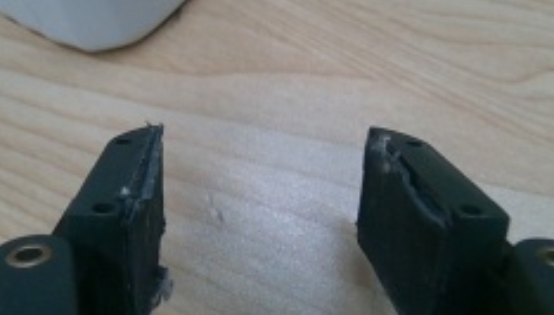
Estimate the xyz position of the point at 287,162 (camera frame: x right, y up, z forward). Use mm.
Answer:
(2, -1, 126)

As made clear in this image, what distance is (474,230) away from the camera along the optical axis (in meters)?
0.073

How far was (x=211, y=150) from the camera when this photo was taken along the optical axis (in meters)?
0.128

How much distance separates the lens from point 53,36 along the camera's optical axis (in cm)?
13.8

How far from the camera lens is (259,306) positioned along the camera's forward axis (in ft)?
0.356

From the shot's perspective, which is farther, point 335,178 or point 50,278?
point 335,178

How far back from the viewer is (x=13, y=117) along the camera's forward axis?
13.1 cm

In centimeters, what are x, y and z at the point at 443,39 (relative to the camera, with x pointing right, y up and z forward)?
(4.6, 3.3, 14.7)

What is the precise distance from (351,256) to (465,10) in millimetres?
83

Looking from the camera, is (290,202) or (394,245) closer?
(394,245)

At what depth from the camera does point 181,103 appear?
135 millimetres

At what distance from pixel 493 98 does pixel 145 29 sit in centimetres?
9.4

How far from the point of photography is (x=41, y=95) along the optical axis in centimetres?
13.5

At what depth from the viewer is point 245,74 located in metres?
0.140

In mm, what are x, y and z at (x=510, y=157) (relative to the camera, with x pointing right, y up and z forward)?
(55, 0, 128)

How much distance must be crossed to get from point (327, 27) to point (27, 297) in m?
0.115

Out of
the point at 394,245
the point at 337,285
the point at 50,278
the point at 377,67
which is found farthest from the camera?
the point at 377,67

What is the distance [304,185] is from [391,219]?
36mm

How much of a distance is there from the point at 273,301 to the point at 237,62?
0.066 metres

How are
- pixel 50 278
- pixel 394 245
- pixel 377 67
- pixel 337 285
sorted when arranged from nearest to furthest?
pixel 50 278
pixel 394 245
pixel 337 285
pixel 377 67

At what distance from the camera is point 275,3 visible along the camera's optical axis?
154 mm

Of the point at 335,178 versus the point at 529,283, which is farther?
the point at 335,178

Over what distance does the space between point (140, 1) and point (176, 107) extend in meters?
0.029
